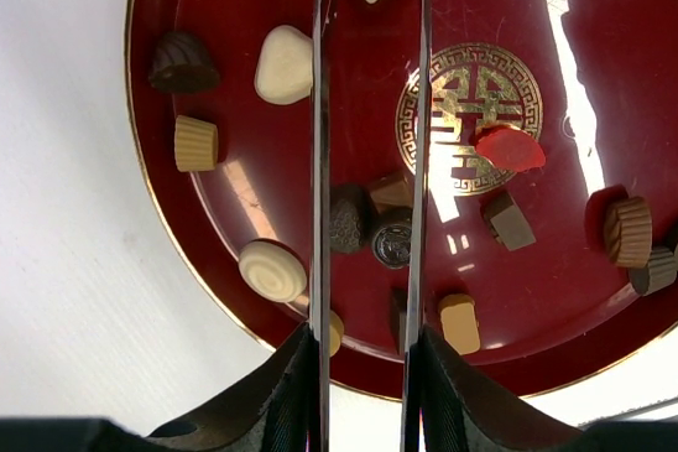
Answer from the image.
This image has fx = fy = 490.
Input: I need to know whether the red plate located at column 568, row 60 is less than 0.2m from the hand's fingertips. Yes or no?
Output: Yes
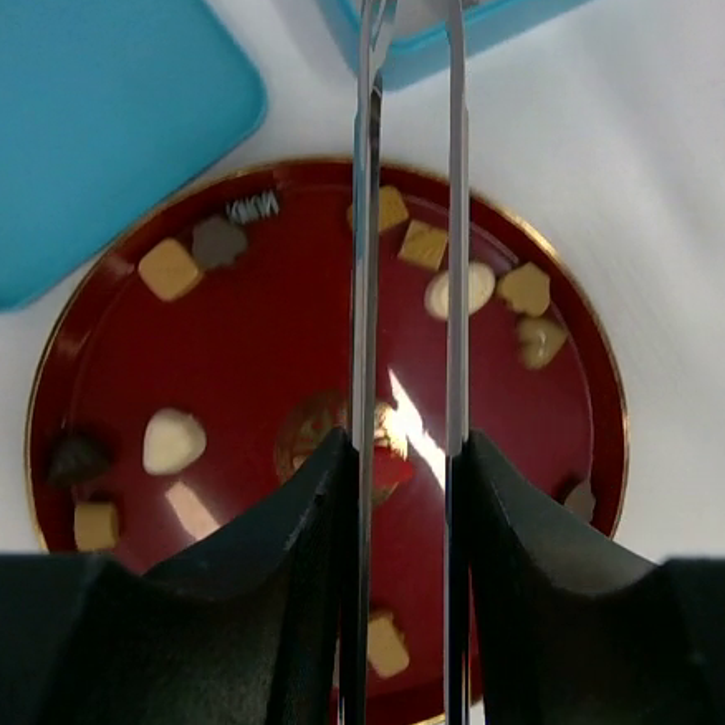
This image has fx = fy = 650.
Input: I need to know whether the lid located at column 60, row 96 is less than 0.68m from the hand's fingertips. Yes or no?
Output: Yes
